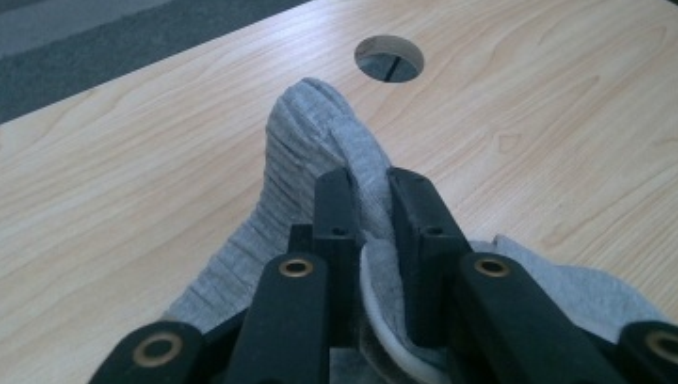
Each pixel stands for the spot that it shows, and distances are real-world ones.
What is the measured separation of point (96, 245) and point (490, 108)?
0.244 meters

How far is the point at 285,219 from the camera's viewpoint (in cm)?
14.3

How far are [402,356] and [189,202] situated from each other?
0.544ft

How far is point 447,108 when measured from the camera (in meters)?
0.265

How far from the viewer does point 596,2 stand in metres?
0.339

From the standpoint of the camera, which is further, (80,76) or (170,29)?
(170,29)

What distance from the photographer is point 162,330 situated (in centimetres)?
6.1

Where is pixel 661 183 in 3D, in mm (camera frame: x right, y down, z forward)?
(192, -5, 245)

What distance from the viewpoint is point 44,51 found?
1.075 metres

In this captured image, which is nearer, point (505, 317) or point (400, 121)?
point (505, 317)

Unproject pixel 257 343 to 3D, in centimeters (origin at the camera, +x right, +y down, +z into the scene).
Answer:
(-1.1, 2.0, 5.5)

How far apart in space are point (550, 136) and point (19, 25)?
1425mm

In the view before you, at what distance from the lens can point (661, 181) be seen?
0.247 metres

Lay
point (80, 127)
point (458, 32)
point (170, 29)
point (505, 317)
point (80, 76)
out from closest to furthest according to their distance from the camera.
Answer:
point (505, 317), point (80, 127), point (458, 32), point (80, 76), point (170, 29)

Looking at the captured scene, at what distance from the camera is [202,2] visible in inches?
48.13

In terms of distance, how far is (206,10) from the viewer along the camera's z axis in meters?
1.207

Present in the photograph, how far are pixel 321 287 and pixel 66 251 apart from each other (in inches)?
7.33

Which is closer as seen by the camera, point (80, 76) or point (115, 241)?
point (115, 241)

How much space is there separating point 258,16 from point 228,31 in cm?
11.1

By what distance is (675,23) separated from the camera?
1.084 ft

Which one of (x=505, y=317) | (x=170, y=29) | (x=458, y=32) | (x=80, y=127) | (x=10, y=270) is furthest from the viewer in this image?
(x=170, y=29)

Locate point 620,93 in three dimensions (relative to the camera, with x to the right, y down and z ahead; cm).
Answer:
(19.5, -6.9, 28.4)

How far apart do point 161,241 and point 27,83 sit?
3.682 feet
